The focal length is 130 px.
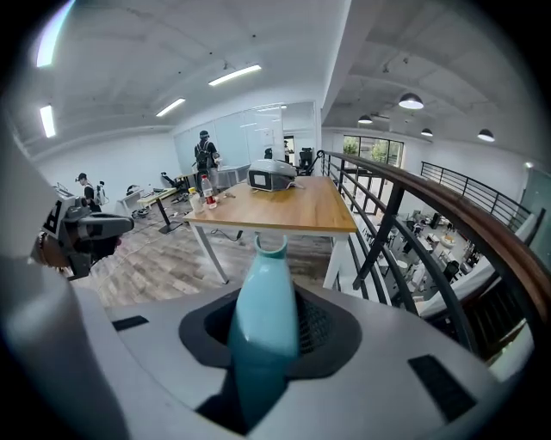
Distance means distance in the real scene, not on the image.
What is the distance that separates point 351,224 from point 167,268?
1.984 meters

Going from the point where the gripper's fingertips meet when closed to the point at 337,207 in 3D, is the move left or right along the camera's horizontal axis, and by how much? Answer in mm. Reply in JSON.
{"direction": "right", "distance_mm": 354}

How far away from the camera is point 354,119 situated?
4.190 metres

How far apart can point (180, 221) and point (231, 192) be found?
210.4 cm

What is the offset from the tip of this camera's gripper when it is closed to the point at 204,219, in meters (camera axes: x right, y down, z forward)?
(-0.408, -0.049, 0.610)

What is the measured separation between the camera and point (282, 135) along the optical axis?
3284 millimetres

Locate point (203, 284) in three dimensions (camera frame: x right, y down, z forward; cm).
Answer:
(-72.7, 66.9, 115.9)

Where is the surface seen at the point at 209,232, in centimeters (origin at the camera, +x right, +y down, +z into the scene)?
(-105.7, 22.1, 198.8)

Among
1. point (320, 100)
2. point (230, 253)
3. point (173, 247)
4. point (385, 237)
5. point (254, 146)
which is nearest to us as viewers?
point (385, 237)

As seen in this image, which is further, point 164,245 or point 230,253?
point 164,245

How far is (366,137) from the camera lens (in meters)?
4.792

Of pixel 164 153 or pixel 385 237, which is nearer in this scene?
pixel 385 237

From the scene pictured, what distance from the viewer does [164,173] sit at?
4010 mm

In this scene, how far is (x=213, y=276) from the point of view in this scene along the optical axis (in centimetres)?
124.2

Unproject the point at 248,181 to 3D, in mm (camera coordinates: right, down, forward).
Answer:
(-231, -328, 1110)

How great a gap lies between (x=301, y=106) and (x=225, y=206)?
445.9 centimetres

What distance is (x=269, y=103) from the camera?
2.899 m

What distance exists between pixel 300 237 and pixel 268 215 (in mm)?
1107

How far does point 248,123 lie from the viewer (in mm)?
3296

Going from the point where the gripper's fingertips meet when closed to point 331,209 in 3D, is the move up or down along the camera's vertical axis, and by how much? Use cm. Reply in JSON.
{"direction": "up", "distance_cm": 10.5}

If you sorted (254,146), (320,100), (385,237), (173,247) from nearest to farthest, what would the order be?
1. (385,237)
2. (173,247)
3. (320,100)
4. (254,146)

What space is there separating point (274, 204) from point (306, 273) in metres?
0.802

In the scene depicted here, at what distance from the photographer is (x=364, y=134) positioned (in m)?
4.628

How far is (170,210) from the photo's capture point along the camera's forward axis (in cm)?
306.4

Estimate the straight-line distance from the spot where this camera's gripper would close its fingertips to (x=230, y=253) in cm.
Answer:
158.6

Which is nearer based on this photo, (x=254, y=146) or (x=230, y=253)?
(x=230, y=253)

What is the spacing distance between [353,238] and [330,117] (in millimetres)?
5797
